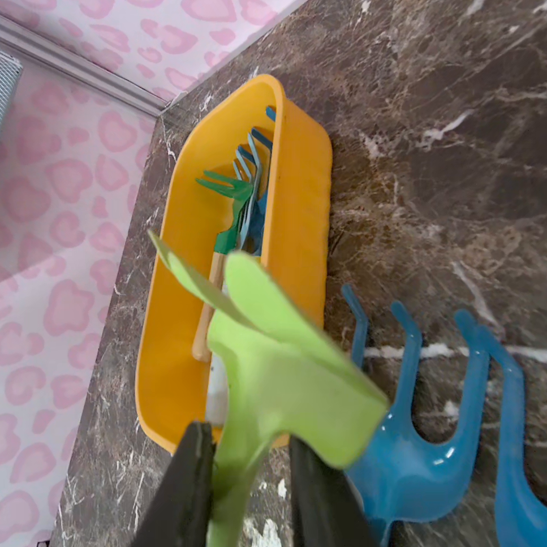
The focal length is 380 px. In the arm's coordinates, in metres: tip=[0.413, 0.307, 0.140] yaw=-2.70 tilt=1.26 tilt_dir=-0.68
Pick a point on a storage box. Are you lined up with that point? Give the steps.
Storage box: at (297, 215)
Spot straight below the gripper: (261, 447)
Offset right in the picture ≈ -0.057 m (measured in the arm's xy plane; from this camera angle, the point appears right of the landing spot)
Offset up in the picture ≈ 0.128 m
Picture right, in the arm's axes = (cos(yaw), sin(yaw)) = (cos(-2.70), sin(-2.70)) = (-0.904, -0.427)
Picture up, in the arm's axes = (-sin(yaw), cos(yaw)) = (0.427, -0.904)
Move = offset right × picture right + offset up × picture up = -0.057 × (-0.904, -0.427) + 0.128 × (0.427, -0.904) = (0.106, -0.091) m
Target = tip + move = (0.413, 0.307) + (0.106, -0.091) = (0.519, 0.216) m
Distance to move = √(0.106² + (-0.091)²) = 0.140 m
Lined up (within 0.02 m)? 0.140 ≥ 0.02, so no
